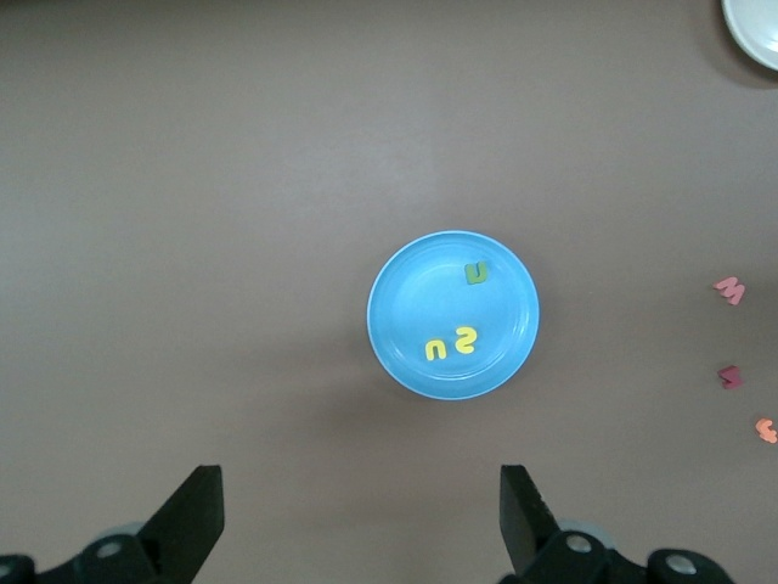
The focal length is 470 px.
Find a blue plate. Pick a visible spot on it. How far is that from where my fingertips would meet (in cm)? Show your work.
Where the fingertips would meet: pixel (363, 475), depth ≈ 16.4 cm
Blue plate: pixel (452, 304), depth ≈ 55.8 cm
Ahead = object depth - fingertip depth = 55.8 - 16.4 = 39.4 cm
Right of the fingertips ≈ 8.1 cm
Down from the fingertips ≈ -5.4 cm
Straight-line distance = √(ahead² + right² + down²) = √(39.4² + 8.1² + (-5.4)²) = 40.6 cm
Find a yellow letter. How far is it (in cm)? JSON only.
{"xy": [468, 335], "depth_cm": 55.9}
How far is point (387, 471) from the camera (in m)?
0.589
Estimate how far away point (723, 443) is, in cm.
59.2
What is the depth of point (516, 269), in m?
0.537
